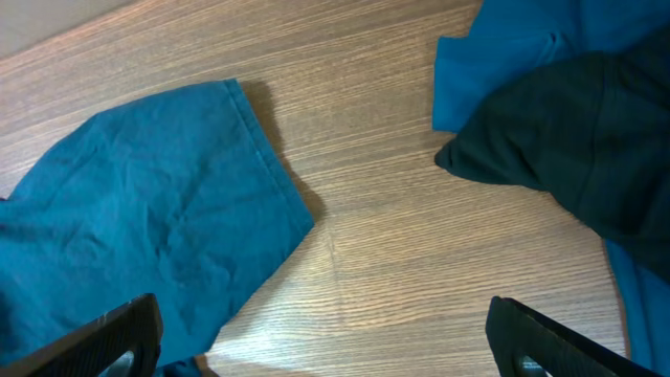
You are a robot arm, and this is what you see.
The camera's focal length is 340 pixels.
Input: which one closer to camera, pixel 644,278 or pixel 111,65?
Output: pixel 644,278
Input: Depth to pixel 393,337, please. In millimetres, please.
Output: 289mm
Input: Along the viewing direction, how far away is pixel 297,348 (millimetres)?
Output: 306mm
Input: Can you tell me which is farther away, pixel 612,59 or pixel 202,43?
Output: pixel 202,43
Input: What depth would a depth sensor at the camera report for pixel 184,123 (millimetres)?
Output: 330mm
